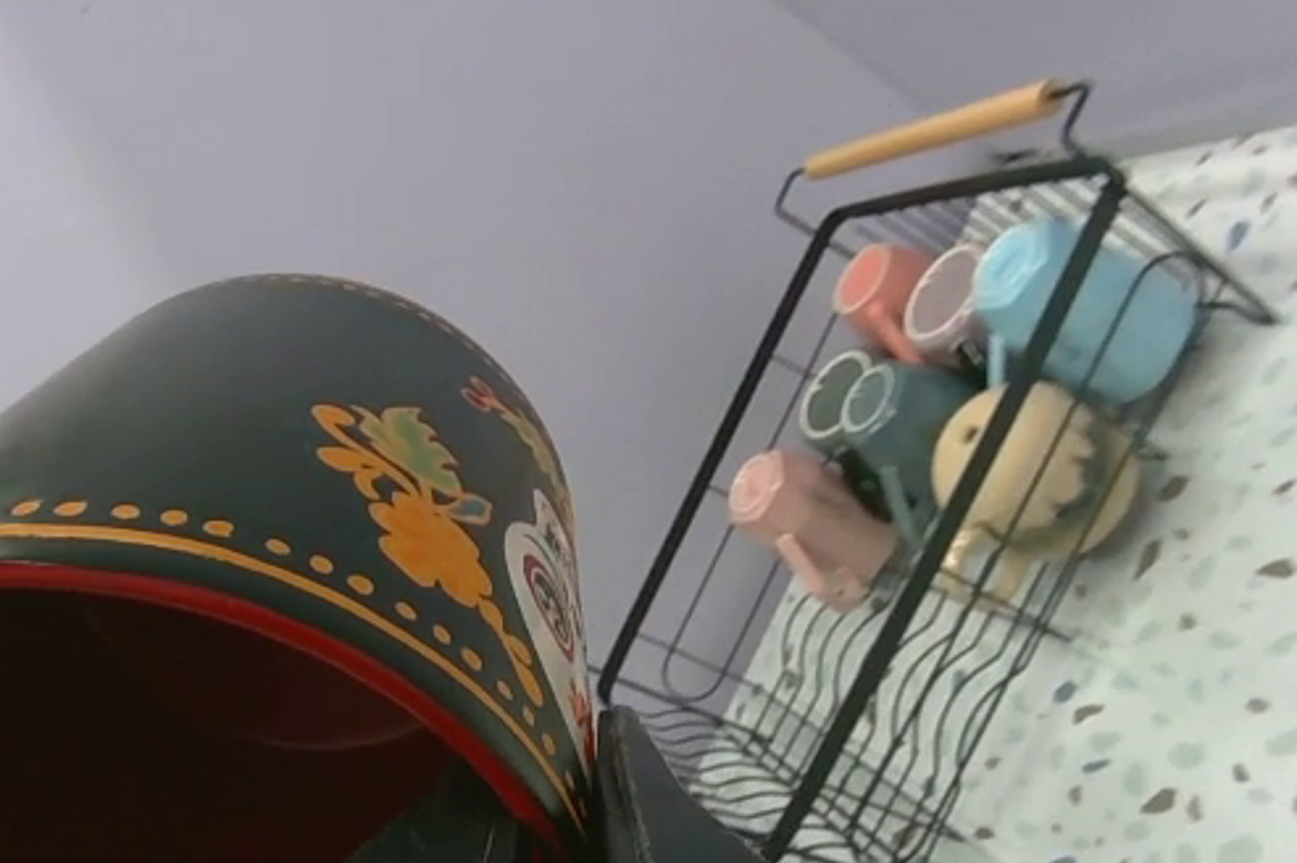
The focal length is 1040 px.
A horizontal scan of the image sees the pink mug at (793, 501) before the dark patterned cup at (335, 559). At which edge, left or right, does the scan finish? left
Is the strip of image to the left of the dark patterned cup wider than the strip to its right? no
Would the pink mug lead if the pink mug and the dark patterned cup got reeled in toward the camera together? no
